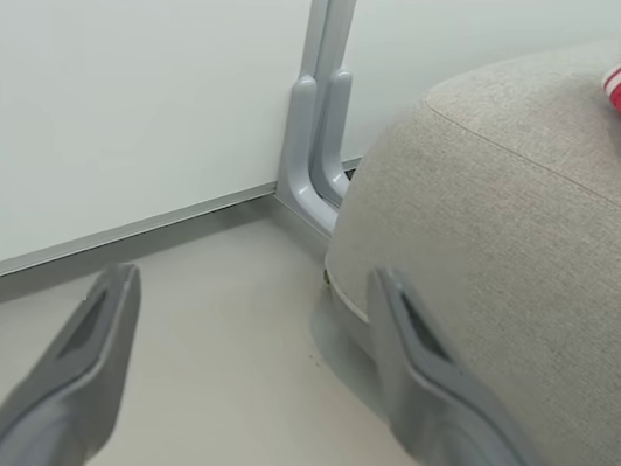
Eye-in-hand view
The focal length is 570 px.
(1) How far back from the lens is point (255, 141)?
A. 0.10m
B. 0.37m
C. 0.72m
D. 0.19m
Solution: C.
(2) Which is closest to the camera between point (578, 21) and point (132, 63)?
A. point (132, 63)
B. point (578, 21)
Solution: A.
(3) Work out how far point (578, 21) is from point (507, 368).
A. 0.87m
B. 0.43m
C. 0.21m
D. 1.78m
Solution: A.
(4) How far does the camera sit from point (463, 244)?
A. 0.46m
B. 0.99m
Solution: A.
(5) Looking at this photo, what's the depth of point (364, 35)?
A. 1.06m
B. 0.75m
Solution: B.
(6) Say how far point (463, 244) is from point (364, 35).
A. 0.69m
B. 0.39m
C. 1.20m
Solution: B.
